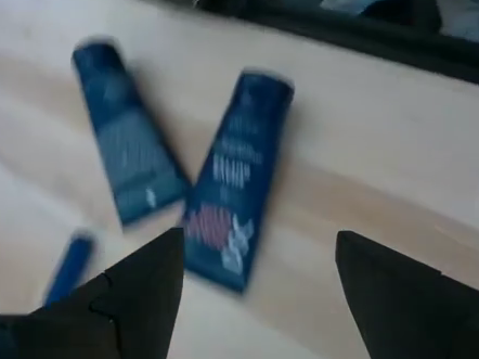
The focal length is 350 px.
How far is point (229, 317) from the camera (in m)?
0.17
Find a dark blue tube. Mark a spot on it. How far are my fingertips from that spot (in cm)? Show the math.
Where the fingertips would meet: pixel (262, 243), depth: about 11.0 cm
Dark blue tube: pixel (224, 204), depth: about 16.9 cm
Forward = object depth - fingertip depth = 16.9 - 11.0 = 5.9 cm
Right of the fingertips: about -1.2 cm
Down from the fingertips: about -0.9 cm
Total distance = sqrt(forward^2 + right^2 + down^2) = sqrt(5.9^2 + (-1.2)^2 + (-0.9)^2) = 6.1 cm
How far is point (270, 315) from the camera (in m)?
0.17
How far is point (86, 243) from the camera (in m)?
0.20
